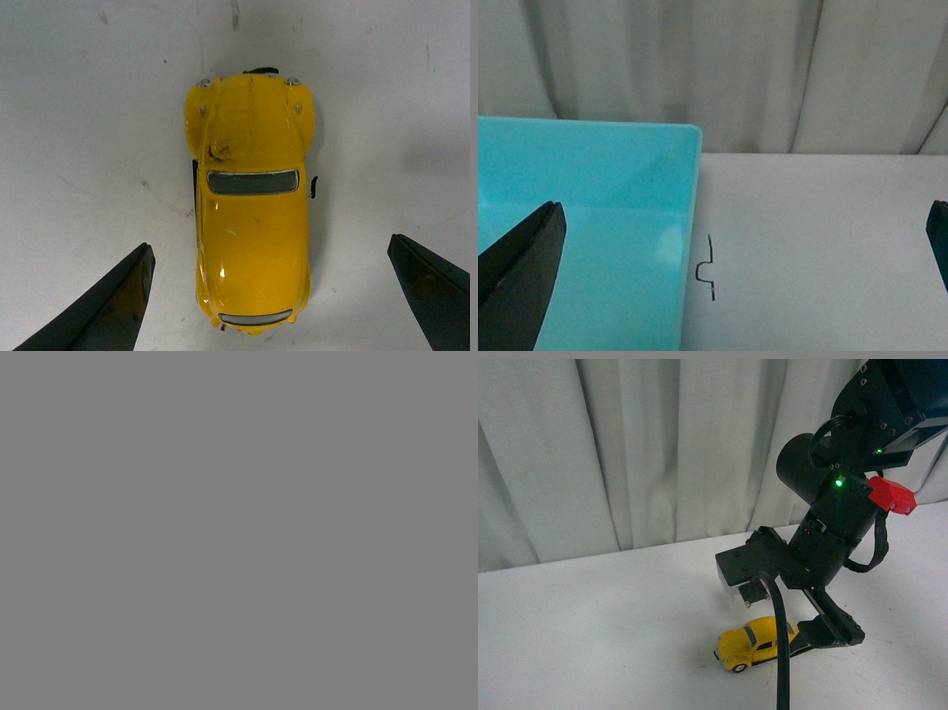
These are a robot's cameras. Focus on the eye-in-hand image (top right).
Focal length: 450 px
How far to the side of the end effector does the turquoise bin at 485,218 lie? About 22.1 cm left, I think.
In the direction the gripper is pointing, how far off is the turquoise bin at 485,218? I'd say 25.7 cm.
